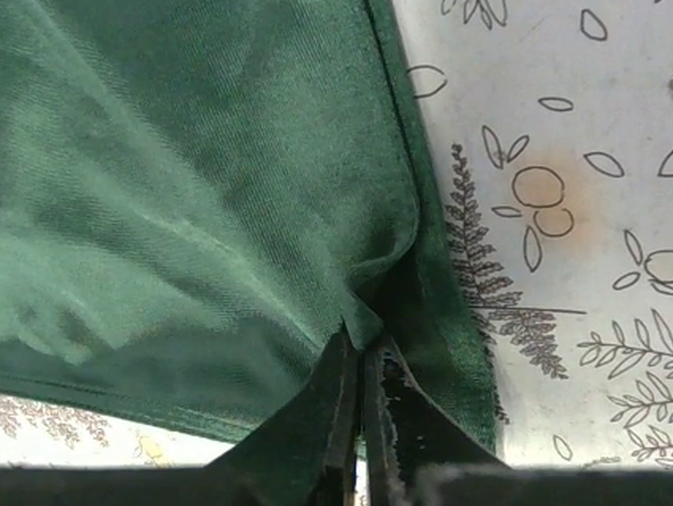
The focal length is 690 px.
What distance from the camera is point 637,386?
4.76 inches

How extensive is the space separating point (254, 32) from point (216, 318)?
0.254 ft

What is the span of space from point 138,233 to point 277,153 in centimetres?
5.8

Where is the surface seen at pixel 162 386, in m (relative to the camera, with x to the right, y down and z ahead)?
(-0.052, 0.040, 0.207)

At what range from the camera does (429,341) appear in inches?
5.50

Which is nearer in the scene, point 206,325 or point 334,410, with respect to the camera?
point 334,410

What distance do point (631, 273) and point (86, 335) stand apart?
0.548 ft

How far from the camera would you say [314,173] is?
135 mm

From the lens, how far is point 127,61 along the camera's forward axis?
149 millimetres

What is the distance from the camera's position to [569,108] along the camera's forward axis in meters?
0.104

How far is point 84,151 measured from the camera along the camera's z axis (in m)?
0.174

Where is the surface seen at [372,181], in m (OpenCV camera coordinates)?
(0.007, -0.013, 0.129)

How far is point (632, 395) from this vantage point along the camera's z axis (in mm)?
122

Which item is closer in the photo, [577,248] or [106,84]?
[577,248]

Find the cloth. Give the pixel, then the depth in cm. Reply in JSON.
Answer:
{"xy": [53, 143], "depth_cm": 18.0}

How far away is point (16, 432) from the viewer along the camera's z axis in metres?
0.305

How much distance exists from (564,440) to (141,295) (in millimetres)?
116

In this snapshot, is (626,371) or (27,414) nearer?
(626,371)
